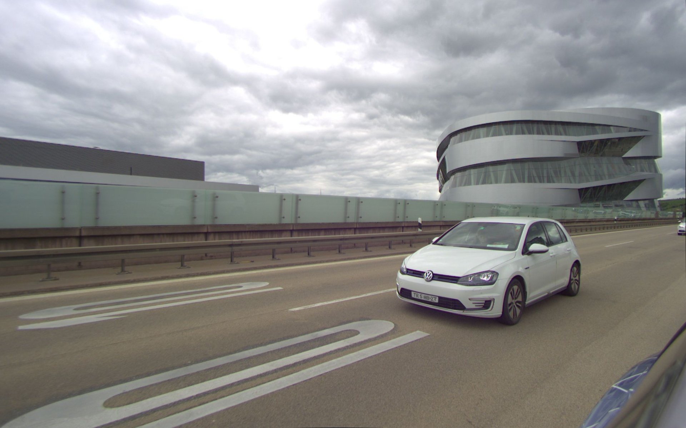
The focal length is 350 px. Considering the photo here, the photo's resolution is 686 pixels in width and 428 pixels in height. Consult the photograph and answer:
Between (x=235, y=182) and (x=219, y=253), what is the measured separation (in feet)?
208

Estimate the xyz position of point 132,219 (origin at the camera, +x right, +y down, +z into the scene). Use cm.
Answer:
(-537, 24, 926)

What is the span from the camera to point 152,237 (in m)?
9.51

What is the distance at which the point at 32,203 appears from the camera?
791 centimetres

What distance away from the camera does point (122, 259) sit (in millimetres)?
9019

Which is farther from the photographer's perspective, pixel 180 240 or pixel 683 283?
pixel 180 240

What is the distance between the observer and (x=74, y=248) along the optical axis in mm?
7343

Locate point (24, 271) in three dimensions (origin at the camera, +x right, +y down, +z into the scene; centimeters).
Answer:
(-697, 131, 786)

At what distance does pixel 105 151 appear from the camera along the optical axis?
6167 cm

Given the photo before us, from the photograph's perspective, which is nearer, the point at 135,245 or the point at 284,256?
the point at 135,245

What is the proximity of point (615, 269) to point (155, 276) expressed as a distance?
11569 mm

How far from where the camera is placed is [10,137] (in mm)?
52731

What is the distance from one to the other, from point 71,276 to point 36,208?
1800 millimetres

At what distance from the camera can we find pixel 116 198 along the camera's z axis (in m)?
8.96

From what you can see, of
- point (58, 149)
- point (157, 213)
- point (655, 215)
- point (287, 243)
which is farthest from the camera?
point (58, 149)

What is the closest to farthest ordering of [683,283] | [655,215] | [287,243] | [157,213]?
[683,283]
[157,213]
[287,243]
[655,215]

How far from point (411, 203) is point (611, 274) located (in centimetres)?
873

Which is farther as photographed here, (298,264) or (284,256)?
(284,256)

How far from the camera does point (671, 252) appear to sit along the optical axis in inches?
531

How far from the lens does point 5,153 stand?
2061 inches

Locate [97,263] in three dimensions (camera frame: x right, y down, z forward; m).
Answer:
(-5.94, 1.28, 8.73)

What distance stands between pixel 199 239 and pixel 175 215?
0.94 m

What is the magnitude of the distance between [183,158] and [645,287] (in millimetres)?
75324
